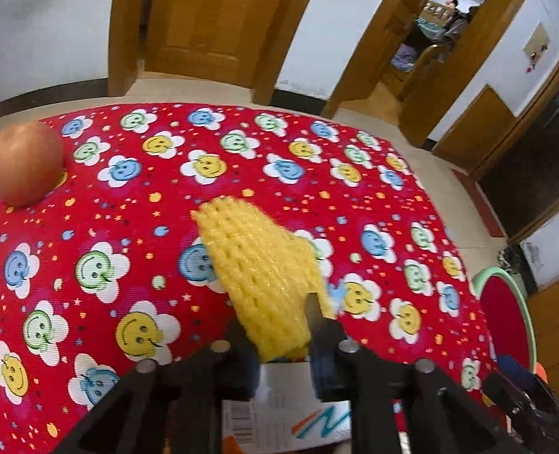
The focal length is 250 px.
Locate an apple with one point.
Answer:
(24,162)

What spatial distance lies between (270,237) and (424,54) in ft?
10.894

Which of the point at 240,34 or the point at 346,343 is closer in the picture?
the point at 346,343

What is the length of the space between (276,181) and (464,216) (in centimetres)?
187.9

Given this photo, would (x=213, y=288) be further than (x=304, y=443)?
Yes

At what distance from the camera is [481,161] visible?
1905mm

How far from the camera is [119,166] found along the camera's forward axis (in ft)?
0.560

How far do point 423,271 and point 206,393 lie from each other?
0.217 metres

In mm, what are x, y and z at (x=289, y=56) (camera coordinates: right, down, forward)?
(43, -923, 1113)

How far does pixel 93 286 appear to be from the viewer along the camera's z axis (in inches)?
4.61

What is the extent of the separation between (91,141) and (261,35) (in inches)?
55.12

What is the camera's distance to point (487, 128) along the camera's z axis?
5.113ft

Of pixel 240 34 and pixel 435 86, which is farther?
pixel 435 86

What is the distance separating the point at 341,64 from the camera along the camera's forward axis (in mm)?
1180

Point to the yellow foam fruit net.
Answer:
[259,267]

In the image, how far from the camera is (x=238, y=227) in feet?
0.379

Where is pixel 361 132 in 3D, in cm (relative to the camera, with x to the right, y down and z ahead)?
(11.8, -13.8, 32.8)

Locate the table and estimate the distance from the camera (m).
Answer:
(89, 219), 0.138 m

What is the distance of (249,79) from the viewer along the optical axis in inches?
53.74

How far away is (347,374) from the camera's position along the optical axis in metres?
0.069
